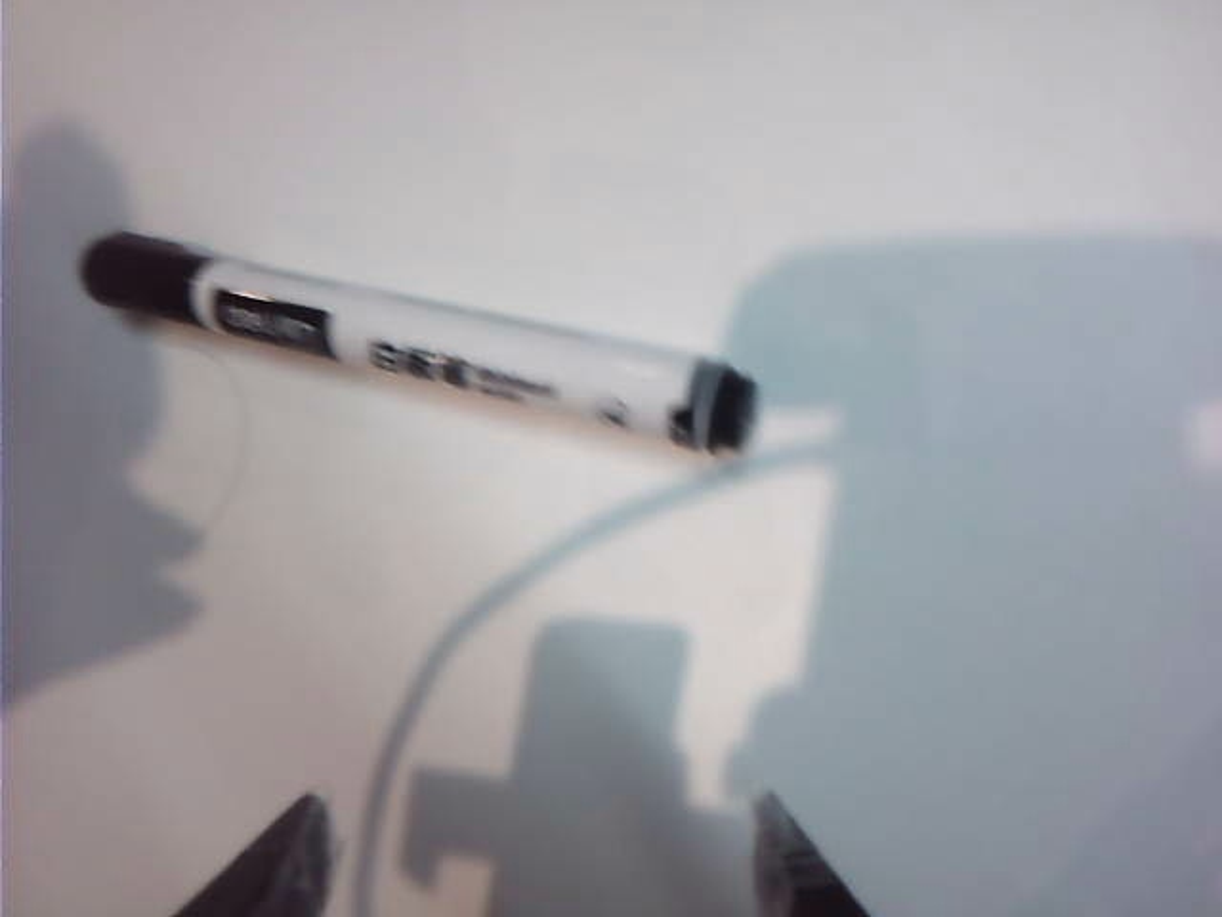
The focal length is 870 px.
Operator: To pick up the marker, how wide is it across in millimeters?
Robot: To grasp the marker, the gripper must open about 15 mm.
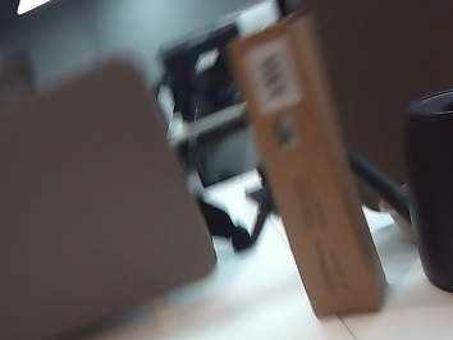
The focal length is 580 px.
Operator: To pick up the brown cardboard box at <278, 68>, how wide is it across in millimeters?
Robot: To grasp the brown cardboard box at <278, 68>, the gripper must open about 78 mm.
